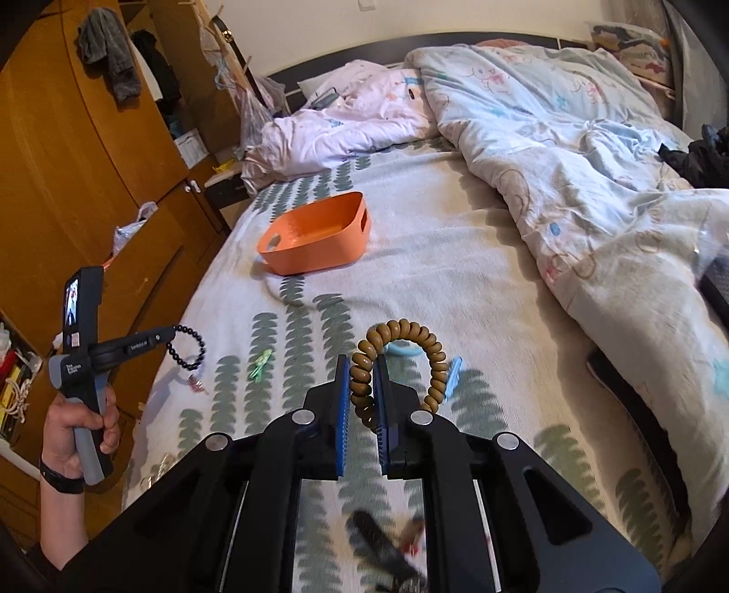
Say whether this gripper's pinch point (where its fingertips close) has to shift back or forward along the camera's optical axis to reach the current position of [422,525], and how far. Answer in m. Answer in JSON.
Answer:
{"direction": "forward", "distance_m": 0.049}

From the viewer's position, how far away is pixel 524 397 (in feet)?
0.776

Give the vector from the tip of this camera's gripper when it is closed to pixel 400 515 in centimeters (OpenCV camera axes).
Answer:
(3.5, 15.8, 6.0)

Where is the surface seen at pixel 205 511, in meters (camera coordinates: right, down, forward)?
(-0.035, 0.049, 0.042)

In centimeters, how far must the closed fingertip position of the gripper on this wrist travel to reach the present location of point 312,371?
23.4

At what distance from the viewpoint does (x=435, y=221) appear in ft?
1.577

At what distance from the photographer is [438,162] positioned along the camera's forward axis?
666mm

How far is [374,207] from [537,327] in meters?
0.411

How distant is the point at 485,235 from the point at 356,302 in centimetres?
23.1

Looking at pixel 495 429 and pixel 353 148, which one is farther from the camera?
pixel 353 148

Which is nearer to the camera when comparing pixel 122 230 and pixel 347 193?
pixel 347 193

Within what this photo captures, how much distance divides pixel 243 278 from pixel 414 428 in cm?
52.5

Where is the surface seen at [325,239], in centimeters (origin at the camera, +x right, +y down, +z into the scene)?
(-5.1, -8.0, 42.1)

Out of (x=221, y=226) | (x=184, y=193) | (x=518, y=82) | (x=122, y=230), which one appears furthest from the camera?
(x=221, y=226)

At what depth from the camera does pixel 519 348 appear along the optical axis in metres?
0.275

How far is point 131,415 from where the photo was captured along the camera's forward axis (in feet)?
2.426

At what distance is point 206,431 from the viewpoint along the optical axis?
1.034 feet

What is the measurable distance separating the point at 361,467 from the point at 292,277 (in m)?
0.354

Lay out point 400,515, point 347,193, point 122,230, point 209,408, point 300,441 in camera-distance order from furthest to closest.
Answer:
point 122,230 > point 347,193 > point 209,408 > point 400,515 > point 300,441

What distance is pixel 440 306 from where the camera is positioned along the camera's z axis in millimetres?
354

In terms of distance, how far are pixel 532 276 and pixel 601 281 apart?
115mm

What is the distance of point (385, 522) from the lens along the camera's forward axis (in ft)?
0.618

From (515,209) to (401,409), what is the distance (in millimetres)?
404

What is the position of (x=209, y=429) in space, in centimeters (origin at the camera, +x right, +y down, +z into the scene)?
(-20.8, 18.9, 31.7)

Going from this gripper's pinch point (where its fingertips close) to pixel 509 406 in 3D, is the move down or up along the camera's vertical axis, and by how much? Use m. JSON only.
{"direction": "down", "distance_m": 0.075}

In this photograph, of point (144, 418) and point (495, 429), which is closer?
point (495, 429)

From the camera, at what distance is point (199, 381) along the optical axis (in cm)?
37.7
